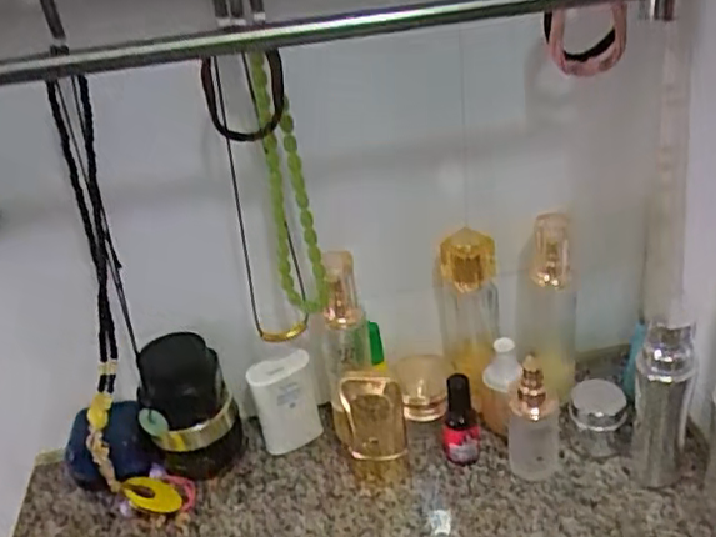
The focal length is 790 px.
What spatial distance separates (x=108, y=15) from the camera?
0.61 m

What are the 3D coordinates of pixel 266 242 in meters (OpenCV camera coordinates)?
(-0.072, -0.020, 0.624)

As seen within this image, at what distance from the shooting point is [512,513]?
2.093 ft

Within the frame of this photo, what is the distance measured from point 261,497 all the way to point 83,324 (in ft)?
0.69

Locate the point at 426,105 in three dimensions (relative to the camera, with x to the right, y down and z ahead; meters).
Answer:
(0.058, -0.138, 0.666)

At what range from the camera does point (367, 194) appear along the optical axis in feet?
2.31

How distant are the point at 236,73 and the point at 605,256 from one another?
364mm

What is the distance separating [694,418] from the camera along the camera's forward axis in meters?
0.69

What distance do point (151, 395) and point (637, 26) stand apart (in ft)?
1.57

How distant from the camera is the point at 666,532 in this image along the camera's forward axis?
1.998ft

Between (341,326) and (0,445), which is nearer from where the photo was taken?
(341,326)

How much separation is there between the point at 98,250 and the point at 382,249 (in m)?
0.29

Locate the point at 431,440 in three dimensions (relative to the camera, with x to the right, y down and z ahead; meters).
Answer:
(0.067, 0.156, 0.714)

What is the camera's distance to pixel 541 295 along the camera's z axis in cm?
69.7

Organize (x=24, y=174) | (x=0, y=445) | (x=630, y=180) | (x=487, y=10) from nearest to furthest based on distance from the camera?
1. (x=487, y=10)
2. (x=24, y=174)
3. (x=630, y=180)
4. (x=0, y=445)

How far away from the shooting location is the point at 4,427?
0.75m

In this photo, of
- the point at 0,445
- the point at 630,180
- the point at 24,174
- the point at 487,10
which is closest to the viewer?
the point at 487,10

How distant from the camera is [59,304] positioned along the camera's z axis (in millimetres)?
659

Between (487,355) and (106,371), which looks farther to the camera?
(487,355)

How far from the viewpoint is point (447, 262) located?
0.69 meters

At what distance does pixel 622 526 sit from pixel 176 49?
1.596ft

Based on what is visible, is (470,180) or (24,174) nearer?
(24,174)

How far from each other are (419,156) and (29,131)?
0.29 m
